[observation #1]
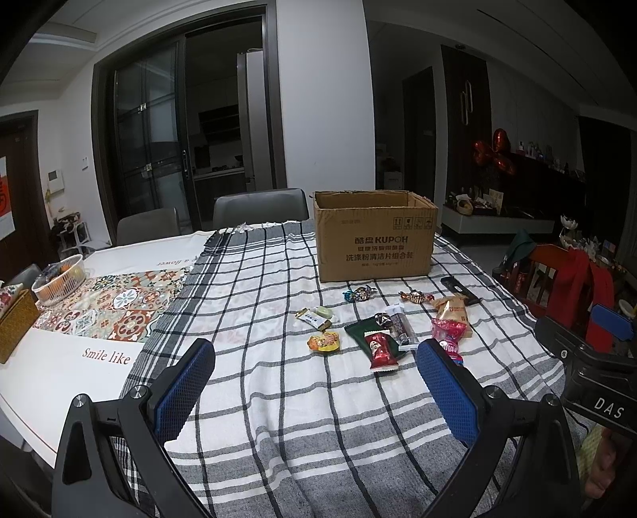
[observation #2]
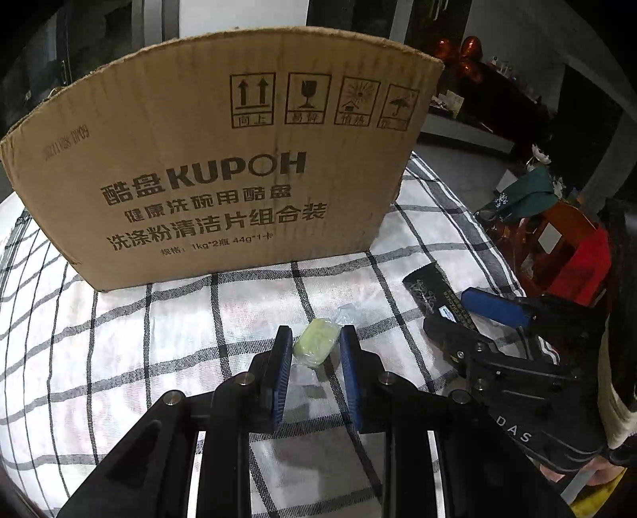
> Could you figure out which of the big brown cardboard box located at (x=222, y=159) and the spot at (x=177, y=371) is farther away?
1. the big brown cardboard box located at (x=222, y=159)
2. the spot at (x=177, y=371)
2. the spot at (x=177, y=371)
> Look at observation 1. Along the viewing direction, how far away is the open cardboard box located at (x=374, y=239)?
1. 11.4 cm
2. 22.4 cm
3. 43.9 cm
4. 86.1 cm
3. 43.9 cm
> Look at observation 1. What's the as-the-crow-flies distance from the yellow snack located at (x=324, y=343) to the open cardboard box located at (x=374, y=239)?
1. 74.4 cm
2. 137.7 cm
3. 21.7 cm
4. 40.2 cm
3. 21.7 cm
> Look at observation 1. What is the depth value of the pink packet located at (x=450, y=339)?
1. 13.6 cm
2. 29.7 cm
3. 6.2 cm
2. 29.7 cm
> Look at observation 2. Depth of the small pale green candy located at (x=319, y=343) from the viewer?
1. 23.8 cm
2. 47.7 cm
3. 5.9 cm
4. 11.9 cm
4. 11.9 cm
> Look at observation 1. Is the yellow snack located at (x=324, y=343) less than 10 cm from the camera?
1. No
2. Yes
1. No
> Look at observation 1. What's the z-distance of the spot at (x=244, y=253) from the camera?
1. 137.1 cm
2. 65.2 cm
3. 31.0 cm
2. 65.2 cm
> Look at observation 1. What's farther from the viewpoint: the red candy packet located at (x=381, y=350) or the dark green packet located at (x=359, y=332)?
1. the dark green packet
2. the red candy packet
1. the dark green packet
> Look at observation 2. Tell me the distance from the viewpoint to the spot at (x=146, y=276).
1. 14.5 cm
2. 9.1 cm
1. 14.5 cm
